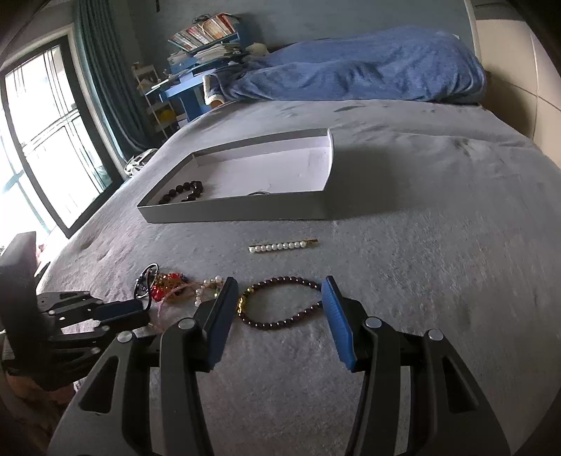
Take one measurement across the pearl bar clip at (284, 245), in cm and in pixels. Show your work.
Real size ≈ 6.7 cm
Endpoints: (248, 250), (316, 242)
Apparent size = sqrt((316 - 248)^2 + (250 - 242)^2) = 68 px
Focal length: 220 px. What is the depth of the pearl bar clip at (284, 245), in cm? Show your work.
Distance = focal length * real size / apparent size = 220 * 6.7 / 68 = 21.7 cm
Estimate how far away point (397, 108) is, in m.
0.521
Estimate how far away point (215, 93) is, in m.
0.919
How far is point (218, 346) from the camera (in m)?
0.072
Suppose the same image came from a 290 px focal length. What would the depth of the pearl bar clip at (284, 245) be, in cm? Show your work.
Distance = focal length * real size / apparent size = 290 * 6.7 / 68 = 28.6 cm
